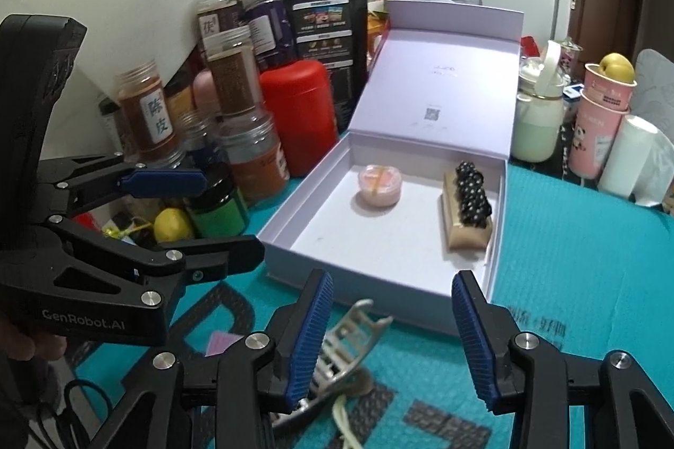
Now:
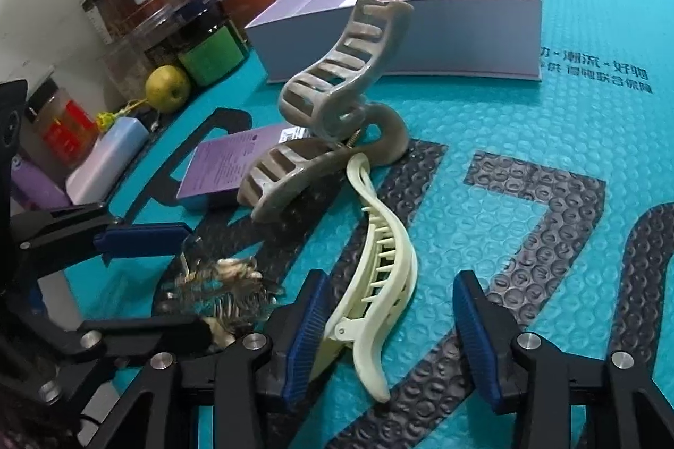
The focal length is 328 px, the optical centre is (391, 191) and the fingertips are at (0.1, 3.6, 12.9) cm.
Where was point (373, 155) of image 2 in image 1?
[349, 393]
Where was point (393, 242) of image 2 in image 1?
out of view
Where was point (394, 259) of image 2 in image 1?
out of view
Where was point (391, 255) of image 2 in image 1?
out of view
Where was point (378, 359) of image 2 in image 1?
out of view
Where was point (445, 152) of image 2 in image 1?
[394, 396]
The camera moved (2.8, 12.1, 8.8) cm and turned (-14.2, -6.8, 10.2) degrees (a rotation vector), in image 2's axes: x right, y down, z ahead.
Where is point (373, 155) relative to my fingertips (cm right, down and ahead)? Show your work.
In image 1: (349, 393)
Lens distortion: too large to triangulate
Depth: about 17.0 cm
Right of the camera = (x - centre x) * depth / focal length = (373 - 391) * 17.0 / 328 = -0.9 cm
Down from the camera = (y - centre y) * depth / focal length = (155 - 191) * 17.0 / 328 = -1.9 cm
From the fingertips = (right, down, depth) - fingertips = (-0.9, -1.9, 17.0) - (0.1, 3.6, 12.9) = (-1.0, -5.5, 4.1) cm
Between the fingers? no
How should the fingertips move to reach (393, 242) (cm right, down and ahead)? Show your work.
In image 1: out of view, so can't triangulate
Depth: about 13.0 cm
Right of the camera = (x - centre x) * depth / focal length = (393 - 391) * 13.0 / 328 = 0.1 cm
Down from the camera = (y - centre y) * depth / focal length = (242 - 191) * 13.0 / 328 = 2.0 cm
From the fingertips = (right, down, depth) - fingertips = (0.1, 2.0, 13.0) - (0.1, 3.6, 12.9) = (0.0, -1.6, 0.1) cm
Between the fingers? maybe
